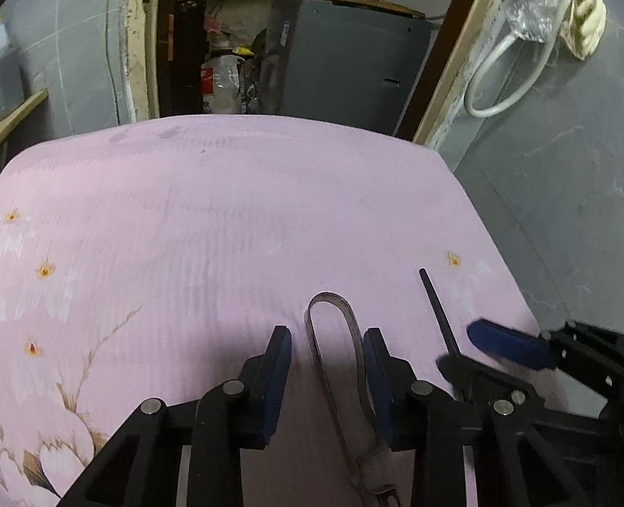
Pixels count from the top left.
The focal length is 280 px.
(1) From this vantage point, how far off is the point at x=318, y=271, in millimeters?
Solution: 147 mm.
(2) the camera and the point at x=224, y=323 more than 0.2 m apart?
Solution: No.
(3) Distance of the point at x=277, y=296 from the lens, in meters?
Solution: 0.134 m.
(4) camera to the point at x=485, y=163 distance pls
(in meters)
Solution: 0.604 m.
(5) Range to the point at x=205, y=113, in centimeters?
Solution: 121.2 cm.
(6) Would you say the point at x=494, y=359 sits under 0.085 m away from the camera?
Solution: No.
